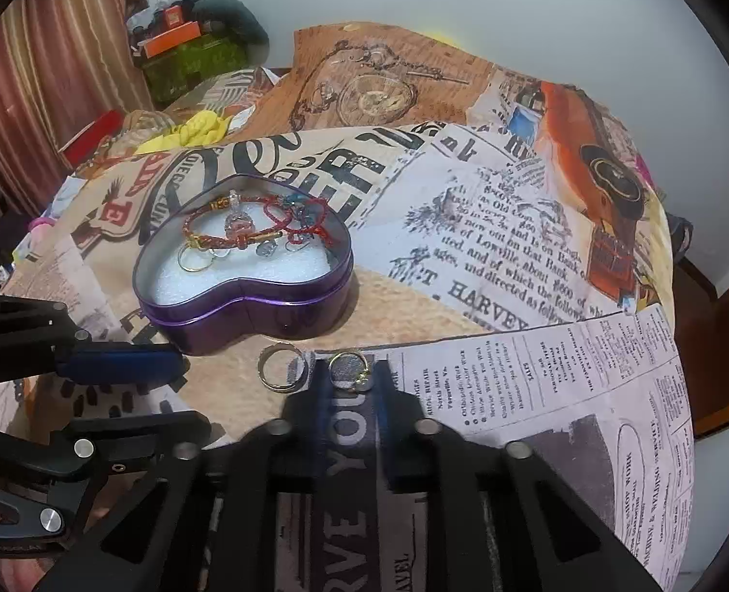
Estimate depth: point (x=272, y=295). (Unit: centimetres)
approximately 11.1 centimetres
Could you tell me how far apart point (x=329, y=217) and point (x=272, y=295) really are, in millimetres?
approximately 51 millimetres
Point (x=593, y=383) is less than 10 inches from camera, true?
yes
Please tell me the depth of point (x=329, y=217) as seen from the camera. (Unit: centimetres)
approximately 14.0 centimetres
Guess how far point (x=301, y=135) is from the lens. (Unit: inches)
approximately 10.3 inches
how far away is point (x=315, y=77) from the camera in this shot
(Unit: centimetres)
approximately 40.3 centimetres
